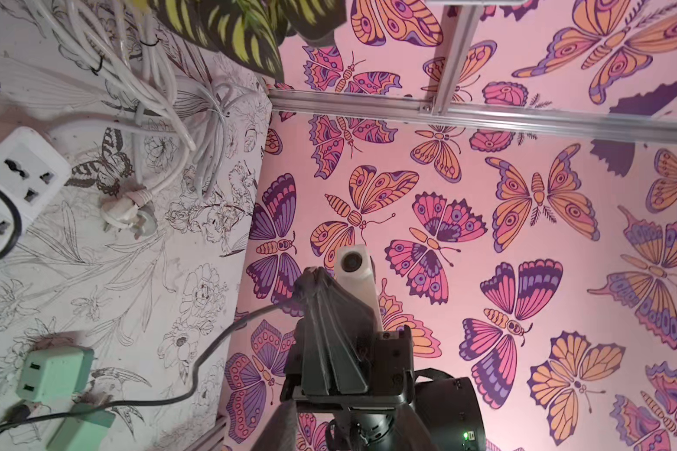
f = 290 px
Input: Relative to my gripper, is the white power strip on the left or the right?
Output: left
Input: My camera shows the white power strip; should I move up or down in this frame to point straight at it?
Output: up
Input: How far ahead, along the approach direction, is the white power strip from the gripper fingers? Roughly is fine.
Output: about 17 cm
